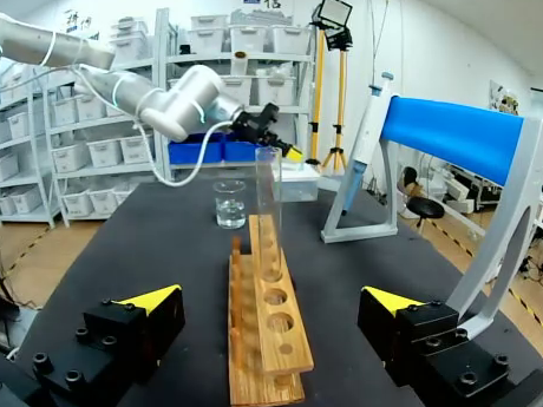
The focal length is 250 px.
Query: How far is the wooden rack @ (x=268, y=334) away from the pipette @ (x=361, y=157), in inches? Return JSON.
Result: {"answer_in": 10.8}
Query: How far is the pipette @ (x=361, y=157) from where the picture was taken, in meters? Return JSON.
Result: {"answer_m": 0.344}
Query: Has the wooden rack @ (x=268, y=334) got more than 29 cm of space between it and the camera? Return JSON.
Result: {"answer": false}
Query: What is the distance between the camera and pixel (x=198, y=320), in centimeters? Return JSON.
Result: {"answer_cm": 28.0}
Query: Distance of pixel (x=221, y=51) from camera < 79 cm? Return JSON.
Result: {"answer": false}
